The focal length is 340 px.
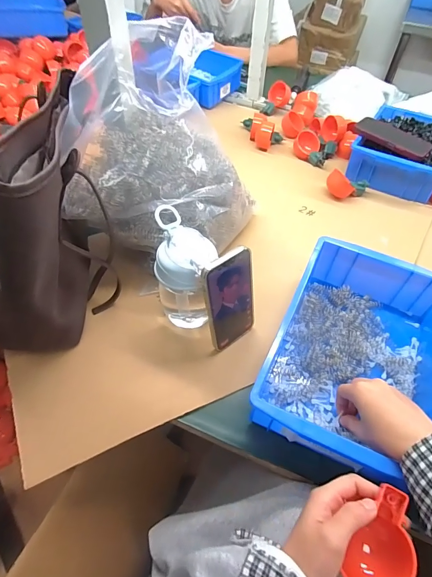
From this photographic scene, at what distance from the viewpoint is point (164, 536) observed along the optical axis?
0.412 meters

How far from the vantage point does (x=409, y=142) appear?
0.762m

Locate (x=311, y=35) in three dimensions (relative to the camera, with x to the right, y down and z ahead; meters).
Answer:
(0.552, -1.447, 1.966)

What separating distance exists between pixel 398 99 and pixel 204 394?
113.7cm

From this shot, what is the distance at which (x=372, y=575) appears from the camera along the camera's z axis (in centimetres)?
27.2

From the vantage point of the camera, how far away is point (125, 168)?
1.505ft

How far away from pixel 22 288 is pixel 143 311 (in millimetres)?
196

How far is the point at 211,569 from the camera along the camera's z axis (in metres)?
0.294

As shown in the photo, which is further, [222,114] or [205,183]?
[222,114]

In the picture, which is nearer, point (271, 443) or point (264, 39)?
point (271, 443)

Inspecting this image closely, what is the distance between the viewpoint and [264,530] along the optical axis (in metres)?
0.364

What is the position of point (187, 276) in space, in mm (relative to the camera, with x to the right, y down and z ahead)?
(-34, -14, 413)

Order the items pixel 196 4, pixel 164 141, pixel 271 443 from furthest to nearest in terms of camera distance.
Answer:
pixel 196 4, pixel 164 141, pixel 271 443

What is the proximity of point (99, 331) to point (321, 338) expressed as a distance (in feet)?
1.048

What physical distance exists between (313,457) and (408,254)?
1.438 feet

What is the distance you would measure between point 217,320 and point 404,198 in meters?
0.583

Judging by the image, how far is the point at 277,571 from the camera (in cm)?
26.2

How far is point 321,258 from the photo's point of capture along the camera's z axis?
535 millimetres

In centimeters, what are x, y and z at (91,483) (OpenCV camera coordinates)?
(-17.0, 26.9, 46.7)

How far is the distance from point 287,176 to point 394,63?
1660 mm

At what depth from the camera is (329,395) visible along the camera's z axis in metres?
0.434

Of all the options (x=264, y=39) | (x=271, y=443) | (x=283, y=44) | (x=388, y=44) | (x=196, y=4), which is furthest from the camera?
(x=388, y=44)
